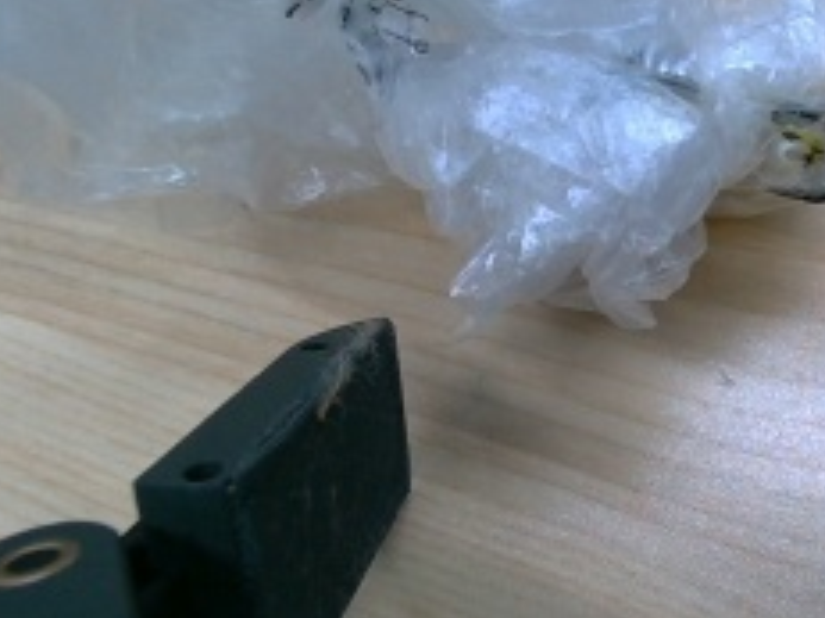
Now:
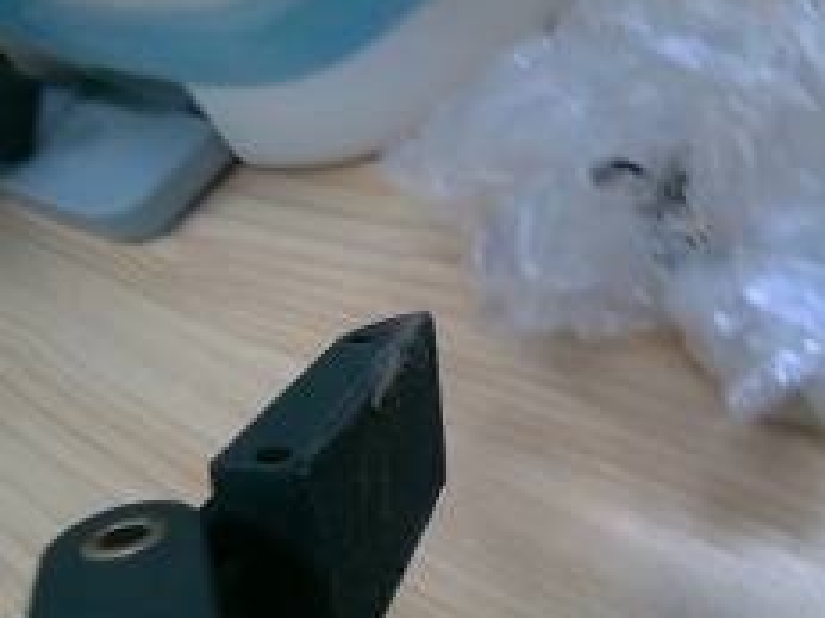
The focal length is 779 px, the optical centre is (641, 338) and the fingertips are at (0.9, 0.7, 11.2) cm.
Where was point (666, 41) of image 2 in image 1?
out of view
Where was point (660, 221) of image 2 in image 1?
[371, 19]
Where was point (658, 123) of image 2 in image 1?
out of view
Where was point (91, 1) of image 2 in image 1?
out of view
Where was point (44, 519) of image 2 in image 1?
out of view
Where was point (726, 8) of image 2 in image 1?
out of view
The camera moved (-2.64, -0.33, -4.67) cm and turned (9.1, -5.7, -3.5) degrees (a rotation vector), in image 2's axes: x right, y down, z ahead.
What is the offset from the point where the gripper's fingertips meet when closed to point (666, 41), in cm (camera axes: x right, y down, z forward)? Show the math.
Same point in image 1: out of view, so can't triangulate
Depth ≈ 14.9 cm
Right of the camera = (x − centre x) × depth / focal length = (666 − 641) × 14.9 / 779 = 0.5 cm
Down from the camera = (y − centre y) × depth / focal length = (41 − 338) × 14.9 / 779 = -5.7 cm
From the fingertips = (right, down, depth) − fingertips = (0.5, -5.7, 14.9) − (0.9, 0.7, 11.2) = (-0.4, -6.4, 3.7) cm
Between the fingers? no
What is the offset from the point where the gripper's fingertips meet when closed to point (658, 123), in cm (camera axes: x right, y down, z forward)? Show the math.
Same point in image 1: out of view, so can't triangulate
Depth ≈ 14.5 cm
Right of the camera = (x − centre x) × depth / focal length = (658 − 641) × 14.5 / 779 = 0.3 cm
Down from the camera = (y − centre y) × depth / focal length = (123 − 338) × 14.5 / 779 = -4.0 cm
From the fingertips = (right, down, depth) − fingertips = (0.3, -4.0, 14.5) − (0.9, 0.7, 11.2) = (-0.6, -4.7, 3.3) cm
Between the fingers? no
